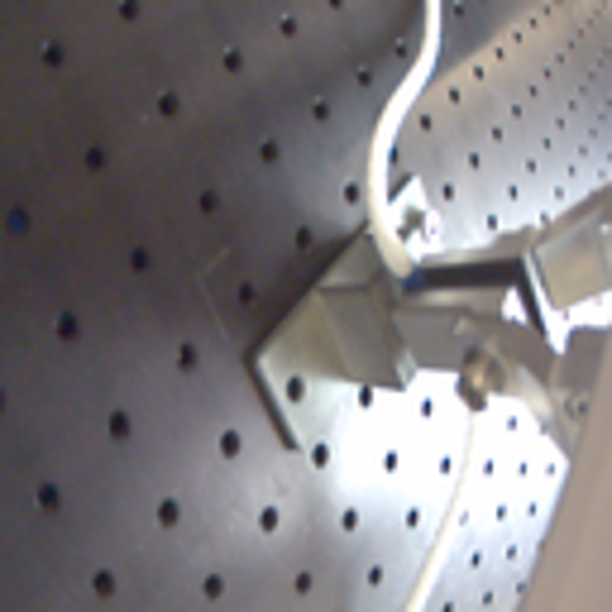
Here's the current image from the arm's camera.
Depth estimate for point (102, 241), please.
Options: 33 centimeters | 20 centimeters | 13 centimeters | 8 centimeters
13 centimeters
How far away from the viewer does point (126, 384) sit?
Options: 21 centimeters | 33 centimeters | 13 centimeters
13 centimeters
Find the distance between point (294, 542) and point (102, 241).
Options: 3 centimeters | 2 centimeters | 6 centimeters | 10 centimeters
10 centimeters
